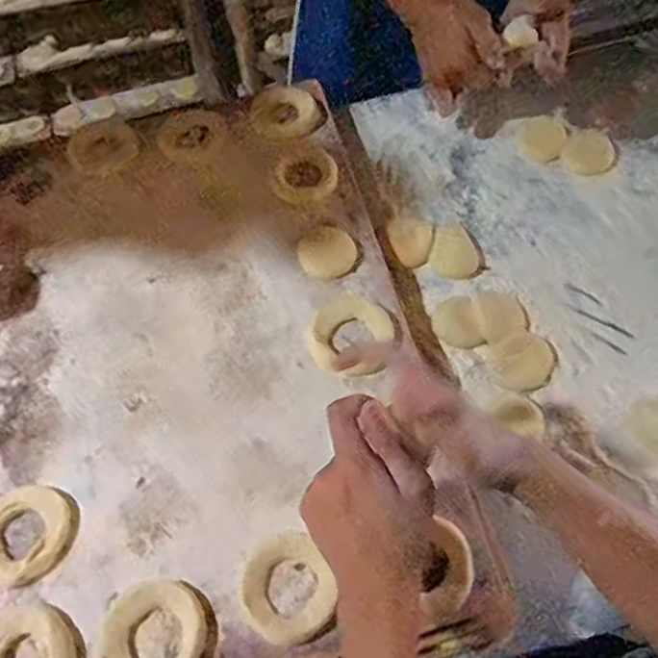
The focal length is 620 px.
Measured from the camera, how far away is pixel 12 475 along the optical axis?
554mm

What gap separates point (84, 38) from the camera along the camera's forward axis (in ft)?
5.215

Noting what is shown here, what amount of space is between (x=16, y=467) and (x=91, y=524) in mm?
95

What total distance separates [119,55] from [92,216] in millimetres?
1188

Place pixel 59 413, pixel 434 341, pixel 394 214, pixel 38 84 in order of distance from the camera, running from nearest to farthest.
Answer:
pixel 59 413 < pixel 434 341 < pixel 394 214 < pixel 38 84

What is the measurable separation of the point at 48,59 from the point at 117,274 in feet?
4.233

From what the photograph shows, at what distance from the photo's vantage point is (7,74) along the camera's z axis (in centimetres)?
156.9

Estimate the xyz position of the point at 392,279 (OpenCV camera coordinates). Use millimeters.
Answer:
(67, -52, 653)

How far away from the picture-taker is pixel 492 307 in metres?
0.651

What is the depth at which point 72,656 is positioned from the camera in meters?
0.485

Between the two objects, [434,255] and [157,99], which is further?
[157,99]

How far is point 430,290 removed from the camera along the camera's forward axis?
0.666 m

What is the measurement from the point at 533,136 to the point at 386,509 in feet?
1.779

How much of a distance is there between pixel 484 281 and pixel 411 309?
0.090 metres

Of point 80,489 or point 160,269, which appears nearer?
point 80,489

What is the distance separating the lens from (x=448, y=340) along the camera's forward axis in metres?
0.637

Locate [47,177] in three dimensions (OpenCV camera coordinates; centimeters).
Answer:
(-32.0, -17.3, 70.2)

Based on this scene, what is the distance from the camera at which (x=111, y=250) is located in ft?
2.171

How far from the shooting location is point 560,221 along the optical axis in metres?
0.704

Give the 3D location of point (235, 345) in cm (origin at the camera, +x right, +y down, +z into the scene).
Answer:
(-9.2, 1.7, 60.5)

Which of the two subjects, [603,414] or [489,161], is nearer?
[603,414]

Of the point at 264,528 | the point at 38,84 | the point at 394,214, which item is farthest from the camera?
the point at 38,84

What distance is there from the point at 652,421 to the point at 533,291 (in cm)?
17.3
